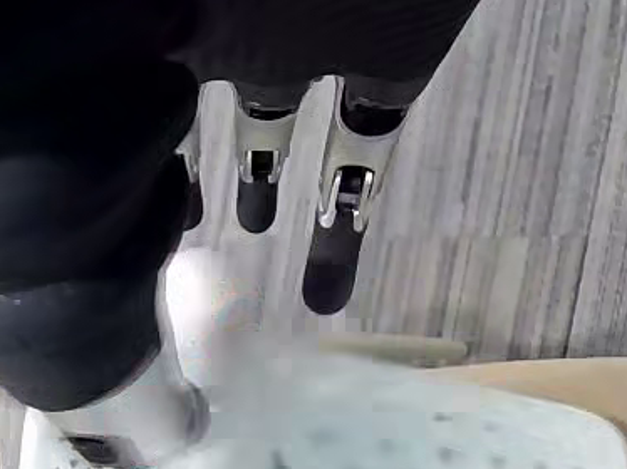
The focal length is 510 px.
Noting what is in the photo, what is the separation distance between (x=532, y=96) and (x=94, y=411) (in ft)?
2.23

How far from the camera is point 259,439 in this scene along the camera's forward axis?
0.427ft

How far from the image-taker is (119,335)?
0.197 ft

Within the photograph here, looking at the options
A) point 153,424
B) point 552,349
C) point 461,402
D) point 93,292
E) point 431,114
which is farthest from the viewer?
point 431,114

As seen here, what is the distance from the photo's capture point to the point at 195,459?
124mm

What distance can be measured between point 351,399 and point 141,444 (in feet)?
0.23

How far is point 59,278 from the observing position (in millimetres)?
50

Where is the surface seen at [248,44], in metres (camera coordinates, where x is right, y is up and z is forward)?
(-0.008, 0.024, 0.067)

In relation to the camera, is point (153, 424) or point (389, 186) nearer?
point (153, 424)

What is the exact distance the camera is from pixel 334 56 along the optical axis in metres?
0.08

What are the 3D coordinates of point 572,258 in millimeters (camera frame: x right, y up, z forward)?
(274, -28, 584)

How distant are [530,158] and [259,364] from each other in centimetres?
58.4

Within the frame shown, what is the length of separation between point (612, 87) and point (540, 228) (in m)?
0.16

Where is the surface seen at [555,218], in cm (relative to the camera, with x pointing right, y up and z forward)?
(26.5, 1.5, 60.6)

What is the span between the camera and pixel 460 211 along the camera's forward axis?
69.9 centimetres

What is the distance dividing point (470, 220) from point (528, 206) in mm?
74

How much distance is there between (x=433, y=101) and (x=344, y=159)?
26.12 inches

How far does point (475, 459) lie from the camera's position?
0.10m

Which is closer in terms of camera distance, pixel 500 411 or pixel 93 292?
pixel 93 292

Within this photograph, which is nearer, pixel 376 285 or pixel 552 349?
pixel 552 349

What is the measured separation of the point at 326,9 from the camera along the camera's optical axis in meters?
0.06

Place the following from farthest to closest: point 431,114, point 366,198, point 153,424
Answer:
1. point 431,114
2. point 366,198
3. point 153,424

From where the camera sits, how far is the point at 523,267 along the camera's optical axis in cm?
62.1
